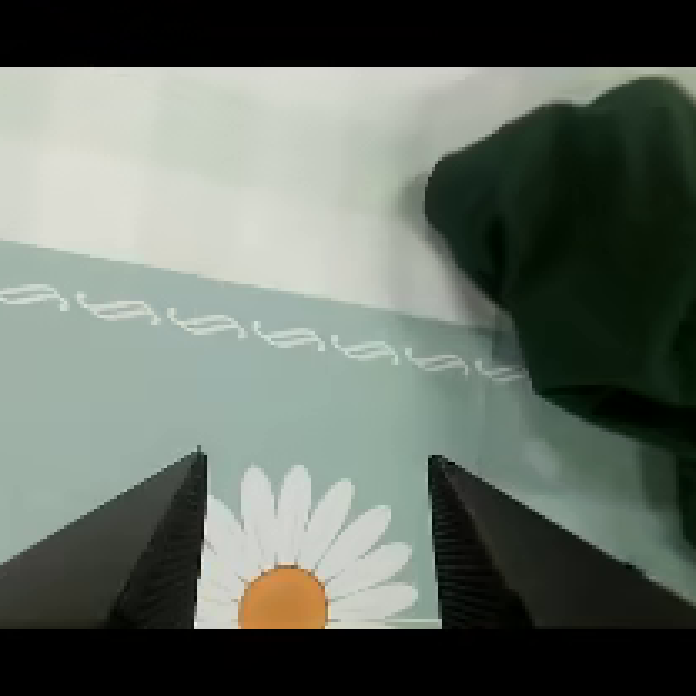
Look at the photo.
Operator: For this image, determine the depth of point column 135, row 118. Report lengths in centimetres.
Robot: 31.8 centimetres
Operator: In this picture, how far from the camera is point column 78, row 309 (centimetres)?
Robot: 30.7 centimetres
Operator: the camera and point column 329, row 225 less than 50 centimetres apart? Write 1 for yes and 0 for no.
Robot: 1
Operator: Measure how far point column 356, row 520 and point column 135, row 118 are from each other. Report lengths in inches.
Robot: 7.4 inches
